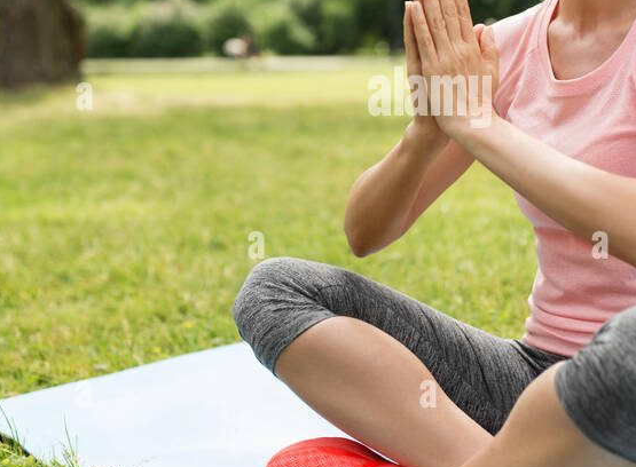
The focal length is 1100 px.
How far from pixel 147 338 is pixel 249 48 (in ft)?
90.0

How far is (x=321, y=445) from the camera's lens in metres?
2.50

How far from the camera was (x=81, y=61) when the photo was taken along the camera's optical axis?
1622cm

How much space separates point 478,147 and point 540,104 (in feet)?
1.30

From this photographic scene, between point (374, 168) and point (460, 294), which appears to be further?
point (460, 294)

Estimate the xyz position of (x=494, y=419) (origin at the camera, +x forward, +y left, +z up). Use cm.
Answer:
(248, -40, -42)

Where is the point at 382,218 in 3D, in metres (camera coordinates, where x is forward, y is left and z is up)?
(2.49, -0.15, 0.04)

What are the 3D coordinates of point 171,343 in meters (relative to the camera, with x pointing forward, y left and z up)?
(4.18, 0.54, -0.40)

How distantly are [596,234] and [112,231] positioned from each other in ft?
14.4

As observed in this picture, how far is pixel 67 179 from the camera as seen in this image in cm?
809

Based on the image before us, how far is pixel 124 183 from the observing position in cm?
789

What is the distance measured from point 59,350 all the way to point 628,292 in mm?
2452

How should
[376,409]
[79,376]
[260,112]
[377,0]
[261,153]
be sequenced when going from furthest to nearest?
[377,0] → [260,112] → [261,153] → [79,376] → [376,409]

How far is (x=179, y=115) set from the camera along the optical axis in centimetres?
1286

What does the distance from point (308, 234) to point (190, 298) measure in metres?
1.29

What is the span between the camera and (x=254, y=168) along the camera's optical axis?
27.7 feet

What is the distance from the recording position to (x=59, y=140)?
33.6 ft

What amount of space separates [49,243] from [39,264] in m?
0.48

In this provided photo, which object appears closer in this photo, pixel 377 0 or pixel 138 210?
pixel 138 210

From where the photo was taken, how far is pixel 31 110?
12.7 m

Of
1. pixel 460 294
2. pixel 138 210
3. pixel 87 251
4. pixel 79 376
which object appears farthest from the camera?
pixel 138 210

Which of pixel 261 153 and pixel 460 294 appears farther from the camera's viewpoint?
pixel 261 153

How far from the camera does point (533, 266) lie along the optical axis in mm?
4924
